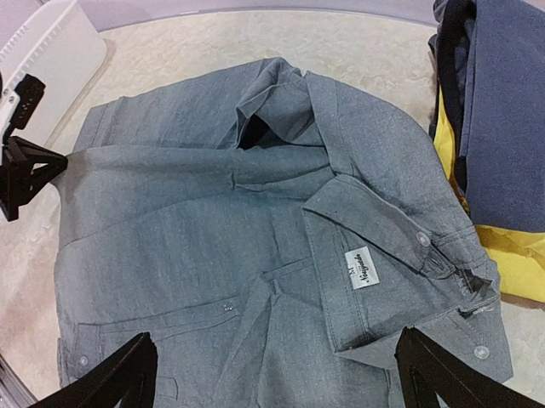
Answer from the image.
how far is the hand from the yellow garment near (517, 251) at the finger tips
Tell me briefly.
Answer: The yellow garment sits 21.3 centimeters from the gripper's fingertips.
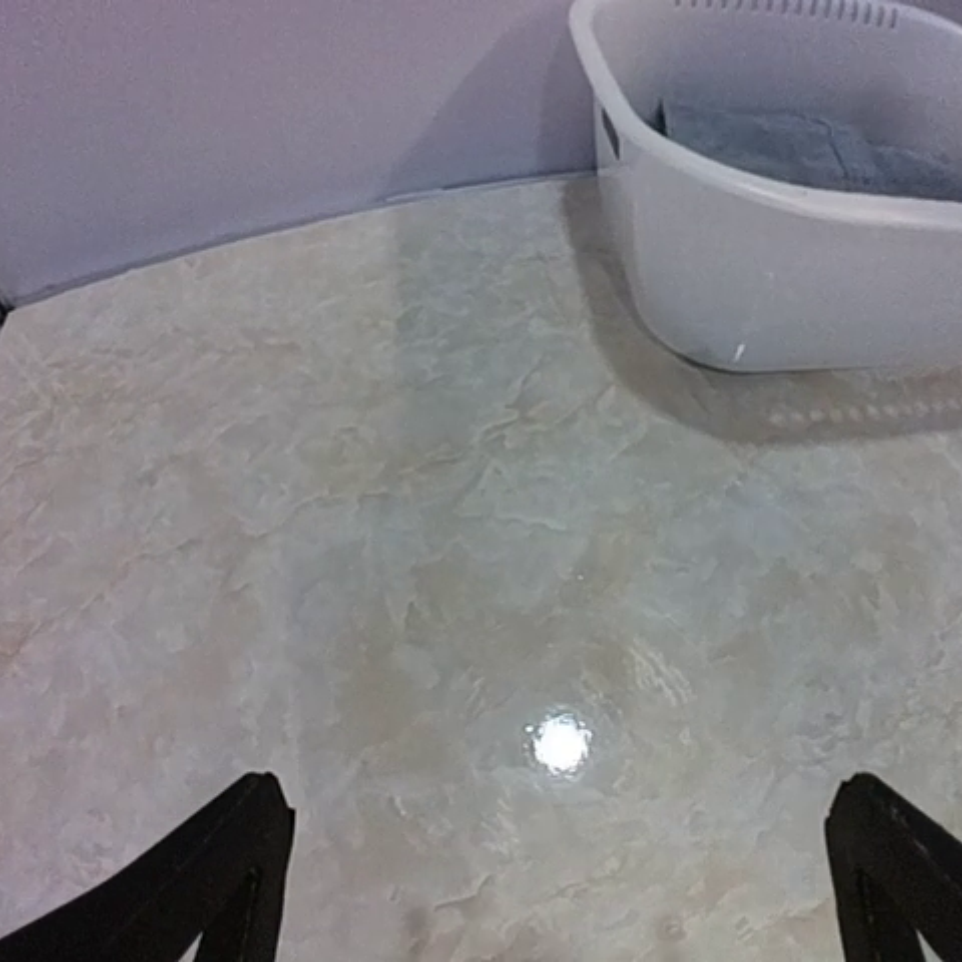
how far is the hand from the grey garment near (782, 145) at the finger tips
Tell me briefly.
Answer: The grey garment sits 43.7 centimeters from the gripper's fingertips.
